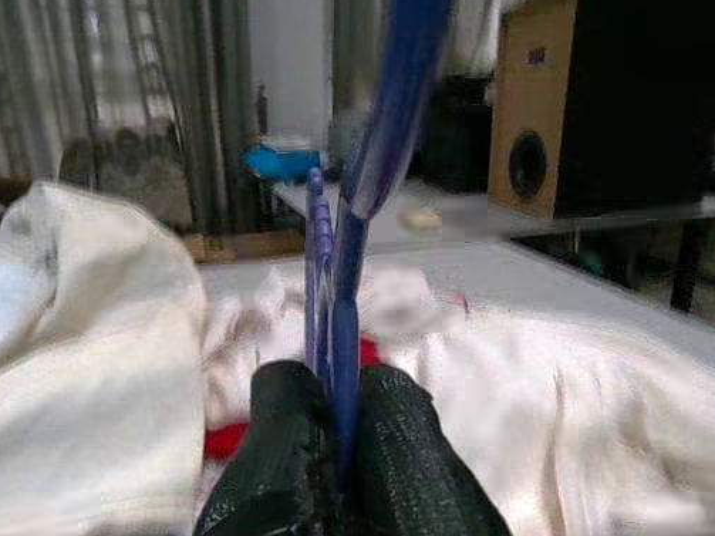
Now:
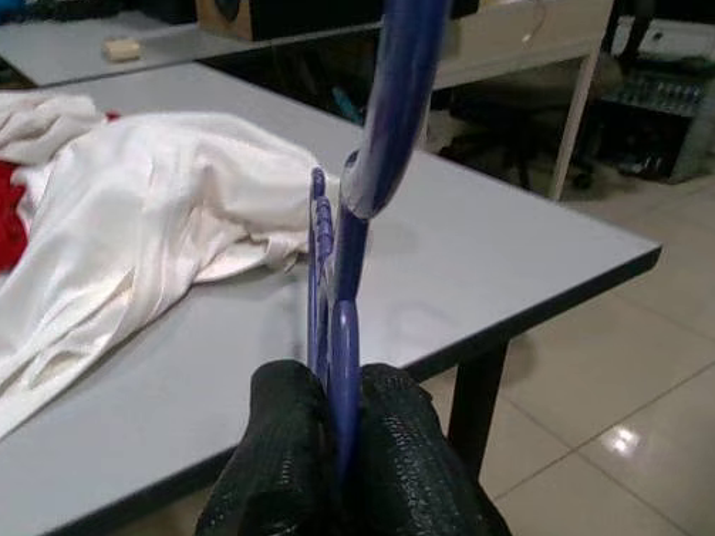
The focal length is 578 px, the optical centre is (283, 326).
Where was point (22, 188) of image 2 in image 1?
hidden
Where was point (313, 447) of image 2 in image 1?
on the gripper
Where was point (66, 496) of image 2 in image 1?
out of view
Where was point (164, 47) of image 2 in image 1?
[456, 219]
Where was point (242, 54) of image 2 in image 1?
[543, 233]
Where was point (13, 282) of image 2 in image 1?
hidden
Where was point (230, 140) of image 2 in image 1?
[642, 360]
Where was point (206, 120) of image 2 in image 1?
[601, 330]
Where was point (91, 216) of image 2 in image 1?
[503, 431]
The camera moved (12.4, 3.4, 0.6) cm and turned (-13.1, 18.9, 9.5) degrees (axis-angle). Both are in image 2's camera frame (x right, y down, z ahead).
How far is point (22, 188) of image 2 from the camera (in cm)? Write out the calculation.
Same point in image 1: hidden, so can't triangulate
Estimated depth ~ 42.8 cm
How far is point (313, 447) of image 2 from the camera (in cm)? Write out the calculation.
Same point in image 1: it moves with the camera, so can't triangulate
Estimated depth ~ 6.8 cm
